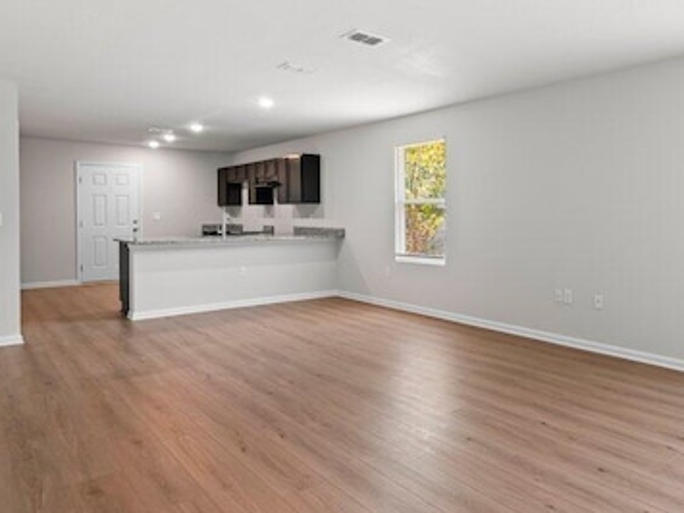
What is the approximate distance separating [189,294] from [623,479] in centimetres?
547

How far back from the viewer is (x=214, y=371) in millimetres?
4387

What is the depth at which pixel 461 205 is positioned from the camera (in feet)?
19.3

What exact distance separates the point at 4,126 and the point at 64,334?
207cm

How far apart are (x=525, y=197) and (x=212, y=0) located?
339cm

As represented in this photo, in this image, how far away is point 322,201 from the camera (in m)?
8.24

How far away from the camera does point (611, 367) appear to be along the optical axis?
13.5ft

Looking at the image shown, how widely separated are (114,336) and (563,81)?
5006 millimetres

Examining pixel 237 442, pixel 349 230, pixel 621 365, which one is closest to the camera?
pixel 237 442

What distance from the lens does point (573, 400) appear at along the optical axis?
3436mm

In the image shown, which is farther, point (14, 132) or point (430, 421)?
point (14, 132)

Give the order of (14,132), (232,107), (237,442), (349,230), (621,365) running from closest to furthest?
1. (237,442)
2. (621,365)
3. (14,132)
4. (232,107)
5. (349,230)

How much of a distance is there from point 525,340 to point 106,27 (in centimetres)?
429

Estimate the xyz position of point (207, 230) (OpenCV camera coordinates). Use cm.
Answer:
(-251, -54, 1064)

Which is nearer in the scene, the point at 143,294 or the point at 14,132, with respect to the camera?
the point at 14,132

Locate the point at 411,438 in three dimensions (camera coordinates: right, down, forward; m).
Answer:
(0.40, 0.99, 2.97)

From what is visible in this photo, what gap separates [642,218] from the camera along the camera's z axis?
4.15m

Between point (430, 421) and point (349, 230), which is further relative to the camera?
point (349, 230)

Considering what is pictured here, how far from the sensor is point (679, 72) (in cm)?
378

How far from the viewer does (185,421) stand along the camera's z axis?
11.0 ft

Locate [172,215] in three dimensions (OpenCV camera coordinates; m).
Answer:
(-3.08, -0.82, 10.40)

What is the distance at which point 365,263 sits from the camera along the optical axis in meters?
7.42

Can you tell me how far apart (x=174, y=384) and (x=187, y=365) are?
0.50 meters
